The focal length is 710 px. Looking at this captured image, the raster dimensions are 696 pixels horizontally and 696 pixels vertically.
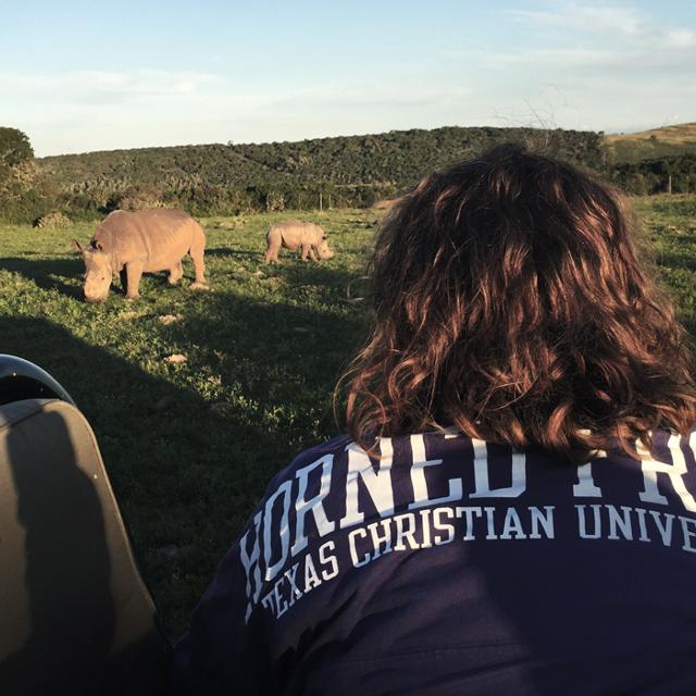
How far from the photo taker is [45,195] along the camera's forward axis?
1592 inches

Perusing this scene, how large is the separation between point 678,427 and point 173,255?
14.2 m

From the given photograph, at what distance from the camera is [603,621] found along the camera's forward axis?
1.05 metres

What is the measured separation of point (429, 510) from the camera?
3.87ft

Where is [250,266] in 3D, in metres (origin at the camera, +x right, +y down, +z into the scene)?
(-2.35, -1.96, 17.23)

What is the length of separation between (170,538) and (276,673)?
3.43 metres

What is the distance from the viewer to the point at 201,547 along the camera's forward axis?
4.41 m

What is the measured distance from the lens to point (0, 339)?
1022 centimetres

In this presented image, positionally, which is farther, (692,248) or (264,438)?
(692,248)

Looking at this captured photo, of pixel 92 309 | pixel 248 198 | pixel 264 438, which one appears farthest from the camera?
pixel 248 198

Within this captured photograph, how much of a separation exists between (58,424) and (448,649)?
102cm

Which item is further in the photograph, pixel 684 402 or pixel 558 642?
pixel 684 402

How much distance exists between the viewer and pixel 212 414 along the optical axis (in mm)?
6723

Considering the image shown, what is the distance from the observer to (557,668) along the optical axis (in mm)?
1050

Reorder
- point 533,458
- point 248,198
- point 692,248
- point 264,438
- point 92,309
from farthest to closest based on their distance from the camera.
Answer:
1. point 248,198
2. point 692,248
3. point 92,309
4. point 264,438
5. point 533,458

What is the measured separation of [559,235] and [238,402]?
5807mm

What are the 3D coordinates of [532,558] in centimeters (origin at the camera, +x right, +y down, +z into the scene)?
(29, 33, 110)

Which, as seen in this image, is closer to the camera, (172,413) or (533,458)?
(533,458)

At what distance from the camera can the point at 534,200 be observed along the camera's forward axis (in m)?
1.43

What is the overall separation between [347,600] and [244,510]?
12.6 ft

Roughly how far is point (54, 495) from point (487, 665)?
3.45 feet

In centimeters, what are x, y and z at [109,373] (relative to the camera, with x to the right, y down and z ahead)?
(-280, 30, 837)

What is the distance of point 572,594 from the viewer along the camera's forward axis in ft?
3.51
